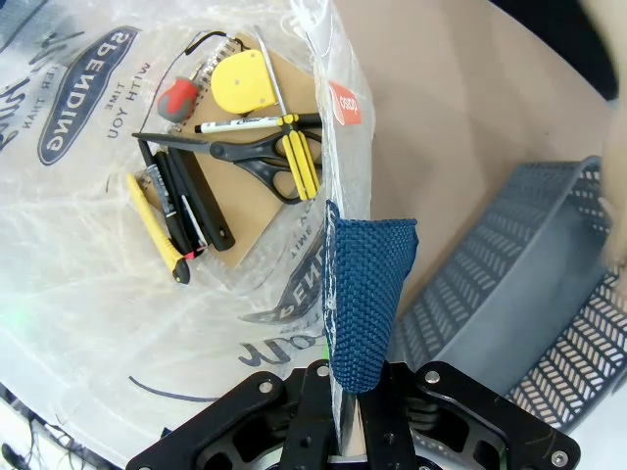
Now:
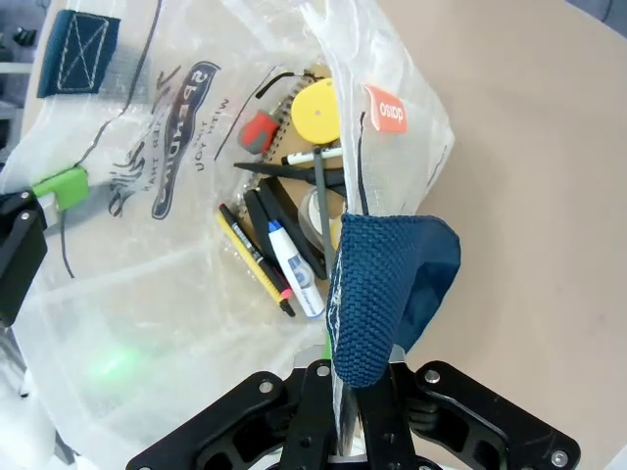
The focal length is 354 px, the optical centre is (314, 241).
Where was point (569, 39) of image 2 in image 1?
[508, 53]
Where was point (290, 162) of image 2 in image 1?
[203, 130]
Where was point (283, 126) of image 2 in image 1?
[201, 93]
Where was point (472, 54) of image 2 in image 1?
[405, 50]
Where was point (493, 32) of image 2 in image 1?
[431, 33]
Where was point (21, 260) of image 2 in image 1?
out of view
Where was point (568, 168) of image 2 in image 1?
[483, 175]
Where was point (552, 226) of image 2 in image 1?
[458, 228]
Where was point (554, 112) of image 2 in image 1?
[478, 118]
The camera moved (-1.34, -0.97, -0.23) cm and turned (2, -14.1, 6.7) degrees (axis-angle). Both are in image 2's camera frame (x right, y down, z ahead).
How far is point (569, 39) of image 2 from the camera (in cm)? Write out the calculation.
In image 1: (508, 53)
Lens distortion: too large to triangulate
Depth ≈ 25.8 cm
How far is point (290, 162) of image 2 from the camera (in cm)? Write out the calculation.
In image 1: (203, 130)
Lens distortion: too large to triangulate
Depth ≈ 35.0 cm
